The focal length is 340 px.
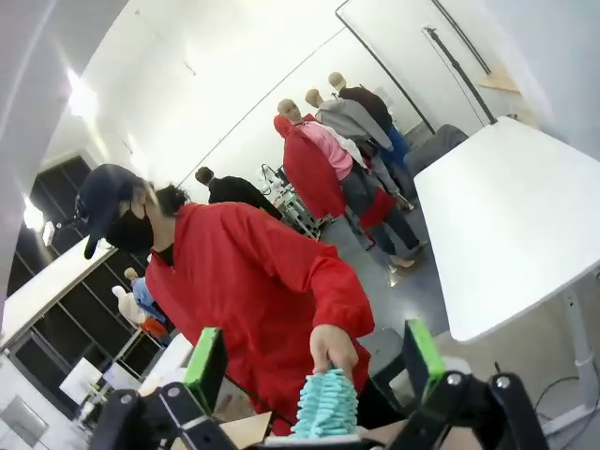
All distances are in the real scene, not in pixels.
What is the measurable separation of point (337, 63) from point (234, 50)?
56.86 inches

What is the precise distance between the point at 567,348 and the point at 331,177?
191.2 centimetres

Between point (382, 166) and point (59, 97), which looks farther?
point (382, 166)

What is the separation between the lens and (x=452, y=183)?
1.28 m

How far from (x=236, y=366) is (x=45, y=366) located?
18.757 ft

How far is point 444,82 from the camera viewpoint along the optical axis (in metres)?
3.29

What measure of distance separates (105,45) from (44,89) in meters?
2.84

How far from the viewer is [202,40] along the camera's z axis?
4.13 m

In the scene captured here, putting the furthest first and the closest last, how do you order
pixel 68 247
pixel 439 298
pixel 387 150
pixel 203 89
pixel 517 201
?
pixel 68 247
pixel 203 89
pixel 387 150
pixel 439 298
pixel 517 201

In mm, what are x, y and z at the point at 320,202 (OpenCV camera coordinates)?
(149, -237, 2488)

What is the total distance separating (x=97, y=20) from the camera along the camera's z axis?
2.11m

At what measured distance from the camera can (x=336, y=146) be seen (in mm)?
2473

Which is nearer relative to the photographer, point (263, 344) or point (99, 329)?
point (263, 344)

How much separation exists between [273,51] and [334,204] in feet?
9.55

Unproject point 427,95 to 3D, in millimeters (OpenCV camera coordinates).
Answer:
(1434, -1569, 3408)

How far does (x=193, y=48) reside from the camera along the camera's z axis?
164.85 inches

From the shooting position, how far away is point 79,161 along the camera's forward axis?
233.15 inches

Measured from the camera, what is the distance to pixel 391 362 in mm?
1380

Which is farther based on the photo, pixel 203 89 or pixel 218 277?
pixel 203 89

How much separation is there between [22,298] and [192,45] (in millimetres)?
4950

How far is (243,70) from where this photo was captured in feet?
14.24

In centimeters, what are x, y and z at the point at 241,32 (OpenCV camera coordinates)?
(-81.0, -278.3, 403.4)

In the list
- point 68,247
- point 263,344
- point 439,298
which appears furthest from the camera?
point 68,247
